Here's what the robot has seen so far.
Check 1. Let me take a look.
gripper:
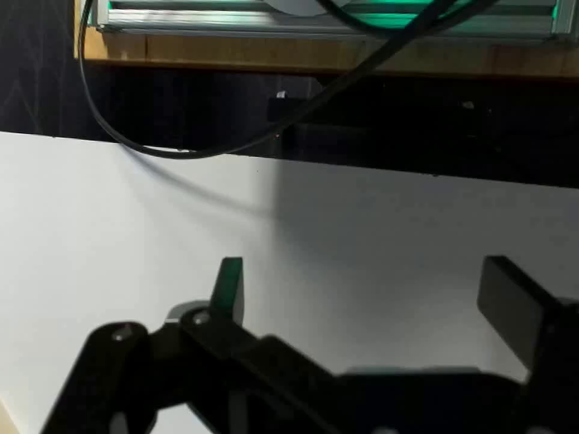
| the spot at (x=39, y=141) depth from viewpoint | 16 in |
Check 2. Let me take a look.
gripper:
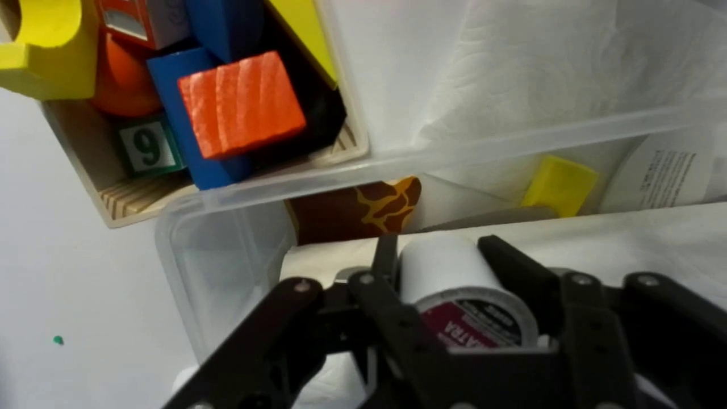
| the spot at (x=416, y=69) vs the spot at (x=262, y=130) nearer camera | The spot at (x=262, y=130) |
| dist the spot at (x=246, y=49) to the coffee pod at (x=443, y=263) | 5 in |
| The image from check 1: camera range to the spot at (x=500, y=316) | 6 in |
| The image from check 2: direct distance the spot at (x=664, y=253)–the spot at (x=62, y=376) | 16 in |
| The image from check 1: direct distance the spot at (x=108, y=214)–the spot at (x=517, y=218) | 13 in |
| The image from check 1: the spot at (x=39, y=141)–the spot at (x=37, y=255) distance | 4 in |
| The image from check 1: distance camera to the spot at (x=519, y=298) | 5 in |
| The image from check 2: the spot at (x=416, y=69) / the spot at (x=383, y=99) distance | 1 in |
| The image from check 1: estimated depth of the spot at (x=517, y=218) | 12 in |
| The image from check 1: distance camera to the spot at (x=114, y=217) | 16 in |
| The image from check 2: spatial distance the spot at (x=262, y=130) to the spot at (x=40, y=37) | 4 in |
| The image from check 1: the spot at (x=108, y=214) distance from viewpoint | 16 in |
